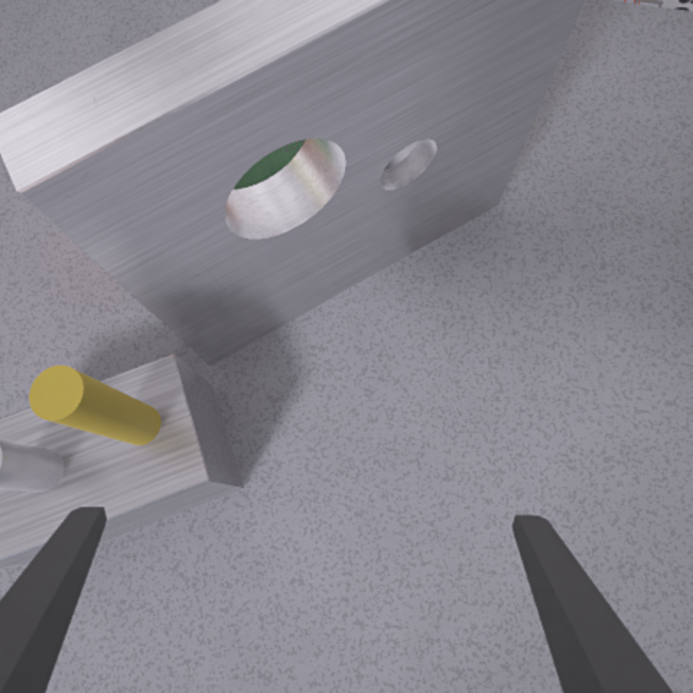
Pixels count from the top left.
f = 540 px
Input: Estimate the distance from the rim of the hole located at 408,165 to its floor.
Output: 0.9 centimeters
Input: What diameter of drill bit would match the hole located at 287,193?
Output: 4.1 centimeters
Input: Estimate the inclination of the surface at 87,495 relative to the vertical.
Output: 90°
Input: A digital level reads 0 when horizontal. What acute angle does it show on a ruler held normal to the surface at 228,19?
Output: 90°
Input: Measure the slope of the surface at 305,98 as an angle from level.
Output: 90°
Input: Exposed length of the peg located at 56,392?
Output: 5.5 centimeters
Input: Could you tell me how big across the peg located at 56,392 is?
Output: 1.5 centimeters
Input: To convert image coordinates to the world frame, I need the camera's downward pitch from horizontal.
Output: 73°
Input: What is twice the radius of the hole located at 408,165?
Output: 2.3 centimeters
